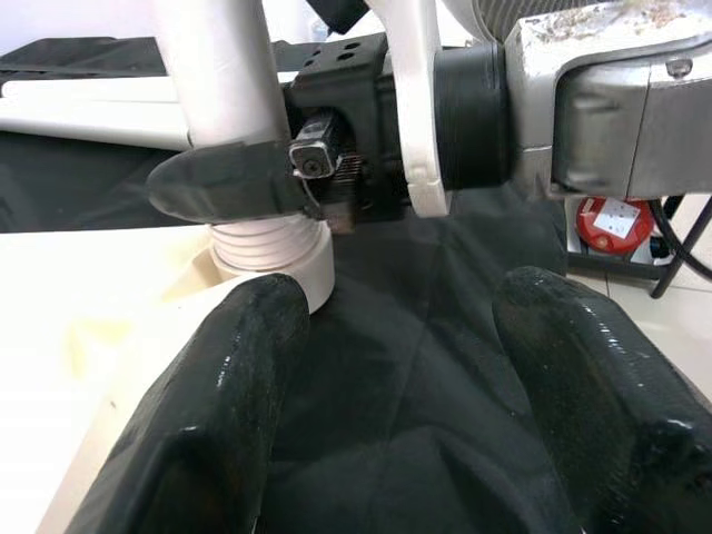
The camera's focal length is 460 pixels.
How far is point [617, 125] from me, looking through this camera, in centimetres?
11.0
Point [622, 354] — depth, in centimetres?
6.2
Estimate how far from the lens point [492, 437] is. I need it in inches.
6.1
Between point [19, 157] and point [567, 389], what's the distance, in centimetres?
37.2
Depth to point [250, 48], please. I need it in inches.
5.4
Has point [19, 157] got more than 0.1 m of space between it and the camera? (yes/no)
Yes.
